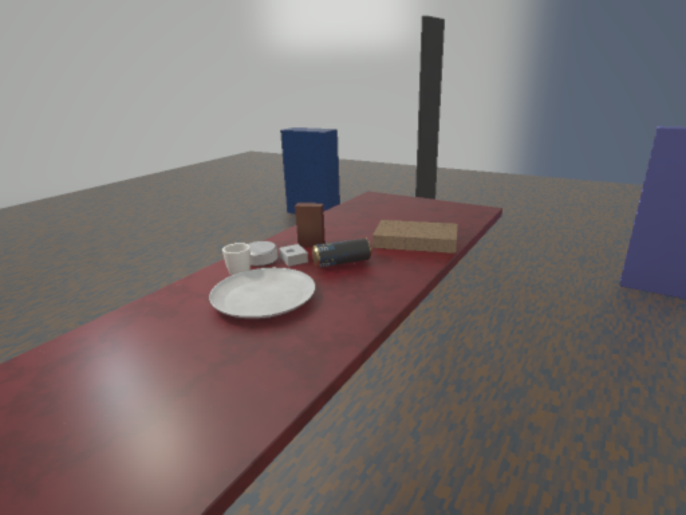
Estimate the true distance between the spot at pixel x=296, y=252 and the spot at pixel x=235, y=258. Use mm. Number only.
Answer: 156
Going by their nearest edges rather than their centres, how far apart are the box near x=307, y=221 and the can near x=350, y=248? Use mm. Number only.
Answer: 83
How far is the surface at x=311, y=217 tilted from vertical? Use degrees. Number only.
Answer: 0
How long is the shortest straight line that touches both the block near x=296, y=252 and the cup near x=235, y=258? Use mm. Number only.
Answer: 87
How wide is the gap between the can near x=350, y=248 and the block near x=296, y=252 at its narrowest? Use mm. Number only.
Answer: 17
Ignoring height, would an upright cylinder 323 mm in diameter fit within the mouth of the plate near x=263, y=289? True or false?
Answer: false
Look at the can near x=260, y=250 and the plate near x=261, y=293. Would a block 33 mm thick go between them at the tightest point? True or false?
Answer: true
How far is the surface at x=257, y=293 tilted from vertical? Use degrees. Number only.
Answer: 90
